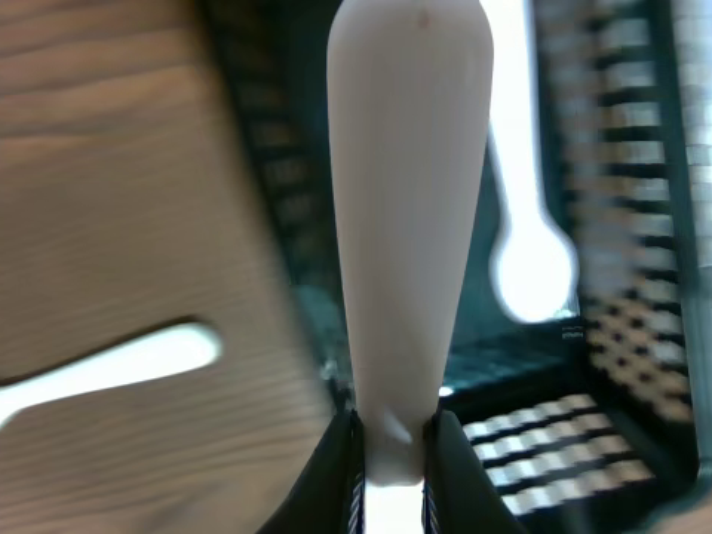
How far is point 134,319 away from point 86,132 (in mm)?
86

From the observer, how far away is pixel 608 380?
0.703ft

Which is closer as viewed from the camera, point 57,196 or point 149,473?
point 57,196

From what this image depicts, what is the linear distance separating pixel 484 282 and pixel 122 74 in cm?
18.3

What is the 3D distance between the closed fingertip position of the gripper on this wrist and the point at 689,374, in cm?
12.9

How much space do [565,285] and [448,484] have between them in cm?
18.8

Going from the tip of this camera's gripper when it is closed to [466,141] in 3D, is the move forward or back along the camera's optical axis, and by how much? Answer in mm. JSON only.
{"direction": "back", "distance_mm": 23}

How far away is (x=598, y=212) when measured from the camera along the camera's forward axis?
0.634 feet

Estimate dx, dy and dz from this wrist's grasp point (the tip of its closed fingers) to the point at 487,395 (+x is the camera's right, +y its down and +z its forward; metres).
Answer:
(0.062, 0.032, 0.147)

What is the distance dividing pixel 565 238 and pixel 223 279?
0.533ft

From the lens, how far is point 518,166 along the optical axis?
21.1cm

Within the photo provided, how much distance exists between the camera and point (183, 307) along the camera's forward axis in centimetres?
23.4

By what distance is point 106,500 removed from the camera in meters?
0.262

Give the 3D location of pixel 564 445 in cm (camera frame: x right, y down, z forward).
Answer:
(9.0, 7.7, 20.1)

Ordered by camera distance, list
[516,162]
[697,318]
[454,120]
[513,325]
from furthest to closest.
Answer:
[513,325] > [516,162] > [697,318] > [454,120]

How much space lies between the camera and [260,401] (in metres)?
0.248

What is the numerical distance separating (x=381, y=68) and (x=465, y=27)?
1.2 cm

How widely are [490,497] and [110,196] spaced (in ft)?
0.700

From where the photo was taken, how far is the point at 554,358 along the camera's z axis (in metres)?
0.239

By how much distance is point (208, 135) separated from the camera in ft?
0.704

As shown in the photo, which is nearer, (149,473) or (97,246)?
(97,246)

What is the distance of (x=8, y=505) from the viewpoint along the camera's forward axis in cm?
26.1

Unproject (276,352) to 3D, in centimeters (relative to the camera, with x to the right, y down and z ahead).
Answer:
(-3.9, 4.2, 24.1)

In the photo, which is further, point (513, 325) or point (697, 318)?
point (513, 325)

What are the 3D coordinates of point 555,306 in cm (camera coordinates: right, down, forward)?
(9.8, 1.9, 23.0)

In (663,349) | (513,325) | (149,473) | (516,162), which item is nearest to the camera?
(663,349)

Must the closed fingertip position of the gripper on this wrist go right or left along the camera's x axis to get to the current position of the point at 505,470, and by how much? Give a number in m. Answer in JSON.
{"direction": "right", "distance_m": 0.059}
